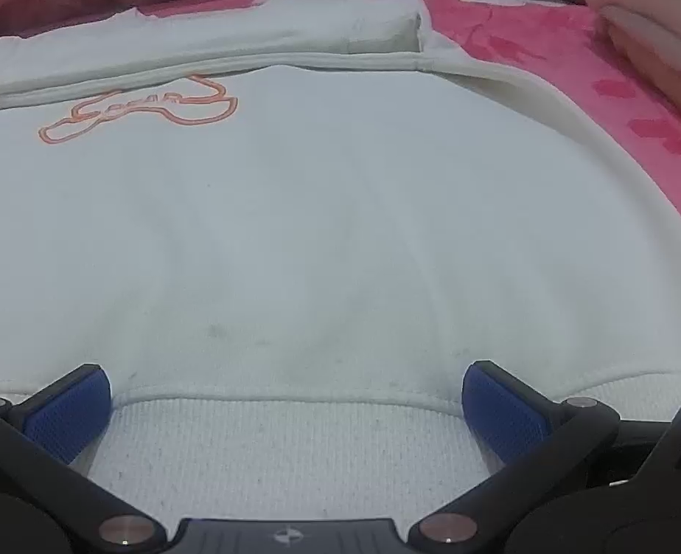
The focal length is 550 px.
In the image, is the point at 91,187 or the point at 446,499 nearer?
the point at 446,499

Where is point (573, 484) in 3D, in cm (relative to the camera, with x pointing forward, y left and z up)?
(7.3, -3.5, -3.1)

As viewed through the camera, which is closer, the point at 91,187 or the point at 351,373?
the point at 351,373

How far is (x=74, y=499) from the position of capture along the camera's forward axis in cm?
6.2

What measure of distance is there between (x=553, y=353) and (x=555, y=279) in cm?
3.7

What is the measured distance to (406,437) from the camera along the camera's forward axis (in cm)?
13.7

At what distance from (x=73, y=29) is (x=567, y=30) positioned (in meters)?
0.549

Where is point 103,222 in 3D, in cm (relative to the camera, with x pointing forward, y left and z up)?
(21.6, 10.0, 2.2)

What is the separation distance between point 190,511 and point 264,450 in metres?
0.025

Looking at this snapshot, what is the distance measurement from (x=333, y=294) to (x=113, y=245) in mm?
91

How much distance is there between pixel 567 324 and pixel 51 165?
26.1 centimetres

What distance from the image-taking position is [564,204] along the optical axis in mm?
228

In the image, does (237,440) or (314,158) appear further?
(314,158)

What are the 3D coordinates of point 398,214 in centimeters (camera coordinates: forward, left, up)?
(22.0, -2.3, 2.5)

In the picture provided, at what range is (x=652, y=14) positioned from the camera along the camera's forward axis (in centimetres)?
36.7

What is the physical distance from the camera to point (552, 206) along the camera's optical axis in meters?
0.226

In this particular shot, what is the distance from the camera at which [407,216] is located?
0.219 m

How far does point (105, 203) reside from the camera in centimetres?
22.8

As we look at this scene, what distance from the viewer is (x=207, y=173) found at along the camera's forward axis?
0.814 feet

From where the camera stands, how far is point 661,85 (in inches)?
15.30

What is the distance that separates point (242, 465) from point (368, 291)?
75 mm

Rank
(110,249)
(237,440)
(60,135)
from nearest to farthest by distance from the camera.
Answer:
(237,440)
(110,249)
(60,135)

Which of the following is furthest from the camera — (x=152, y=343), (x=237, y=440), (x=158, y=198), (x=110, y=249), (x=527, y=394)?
(x=158, y=198)
